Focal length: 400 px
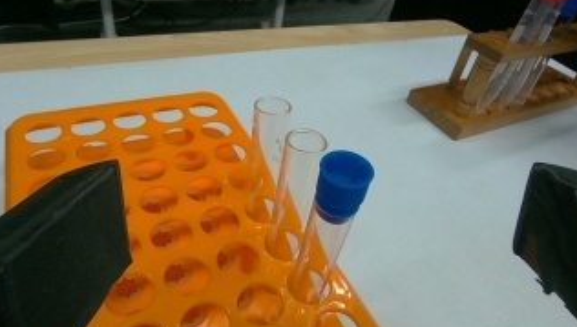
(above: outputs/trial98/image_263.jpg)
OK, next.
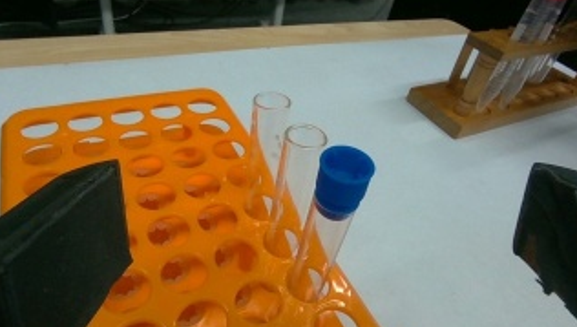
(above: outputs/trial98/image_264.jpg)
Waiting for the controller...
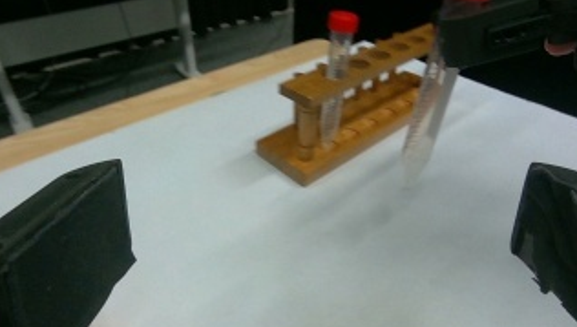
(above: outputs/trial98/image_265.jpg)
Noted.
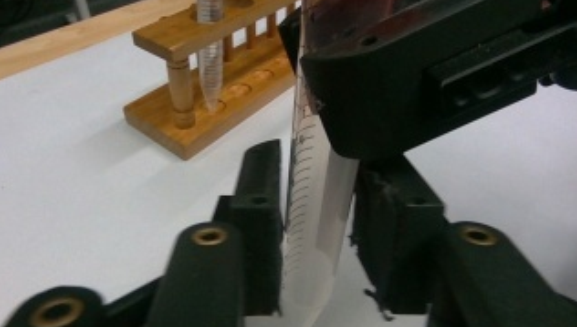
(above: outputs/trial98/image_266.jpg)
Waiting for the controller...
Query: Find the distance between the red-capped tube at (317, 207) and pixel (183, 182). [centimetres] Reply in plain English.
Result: As the crow flies, the red-capped tube at (317, 207) to pixel (183, 182) is 19.1 cm.
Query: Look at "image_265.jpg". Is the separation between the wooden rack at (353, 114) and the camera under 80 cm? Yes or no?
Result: Yes
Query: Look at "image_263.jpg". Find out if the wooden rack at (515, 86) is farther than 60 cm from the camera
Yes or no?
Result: No
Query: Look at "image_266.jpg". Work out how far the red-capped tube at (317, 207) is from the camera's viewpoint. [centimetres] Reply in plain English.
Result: The red-capped tube at (317, 207) appears at a camera distance of 8.9 cm.
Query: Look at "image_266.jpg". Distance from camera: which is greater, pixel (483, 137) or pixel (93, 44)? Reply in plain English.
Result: Of pixel (483, 137) and pixel (93, 44), the one with the larger depth is pixel (93, 44).
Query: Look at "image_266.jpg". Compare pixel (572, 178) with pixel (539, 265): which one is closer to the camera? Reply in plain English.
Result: Of pixel (572, 178) and pixel (539, 265), nearest the camera position is pixel (539, 265).
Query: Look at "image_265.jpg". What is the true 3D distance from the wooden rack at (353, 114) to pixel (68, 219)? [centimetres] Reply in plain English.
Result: The actual distance between the wooden rack at (353, 114) and pixel (68, 219) is close to 36.6 cm.
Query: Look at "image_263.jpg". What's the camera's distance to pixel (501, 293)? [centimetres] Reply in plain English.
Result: Seen from the camera, pixel (501, 293) lies at a depth of 23.9 cm.
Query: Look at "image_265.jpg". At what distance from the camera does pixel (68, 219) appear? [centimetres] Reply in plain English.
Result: The distance between the camera and pixel (68, 219) comes out to 6.6 cm.
